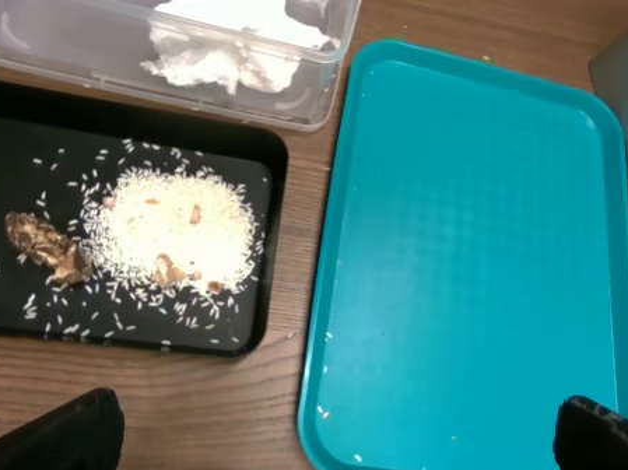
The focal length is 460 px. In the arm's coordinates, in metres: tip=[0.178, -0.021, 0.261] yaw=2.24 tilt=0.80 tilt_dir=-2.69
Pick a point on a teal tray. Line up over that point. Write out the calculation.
Teal tray: at (474, 323)
Spot straight below the gripper: (260, 403)
Error right in the image ≈ 0.182 m
Error up in the image ≈ 0.068 m
Image right, in the arm's axes = (cos(yaw), sin(yaw)) = (cos(2.24), sin(2.24)) = (-0.620, 0.784)
Image up, in the arm's axes = (-sin(yaw), cos(yaw)) = (-0.784, -0.620)
Move = error right · image right + error up · image up = 0.182 · (-0.620, 0.784) + 0.068 · (-0.784, -0.620) = (-0.166, 0.101) m
New position = tip + move = (0.178, -0.021) + (-0.166, 0.101) = (0.012, 0.080) m
Distance to move = √((-0.166)² + 0.101²) = 0.194 m
Already lined up (within 0.02 m)? 0.194 ≥ 0.02, so no
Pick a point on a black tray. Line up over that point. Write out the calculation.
Black tray: at (18, 120)
Spot straight below the gripper: (260, 403)
Error right in the image ≈ -0.209 m
Error up in the image ≈ 0.215 m
Image right, in the arm's axes = (cos(yaw), sin(yaw)) = (cos(2.24), sin(2.24)) = (-0.620, 0.784)
Image up, in the arm's axes = (-sin(yaw), cos(yaw)) = (-0.784, -0.620)
Move = error right · image right + error up · image up = -0.209 · (-0.620, 0.784) + 0.215 · (-0.784, -0.620) = (-0.039, -0.297) m
New position = tip + move = (0.178, -0.021) + (-0.039, -0.297) = (0.139, -0.318) m
Distance to move = √((-0.039)² + (-0.297)²) = 0.300 m
Already lined up (within 0.02 m)? 0.300 ≥ 0.02, so no
